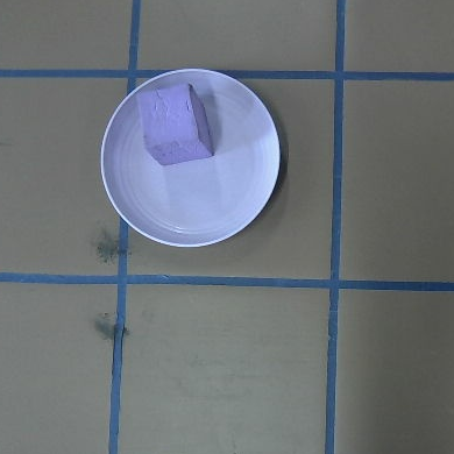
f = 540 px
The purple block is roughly 6.8 centimeters across.
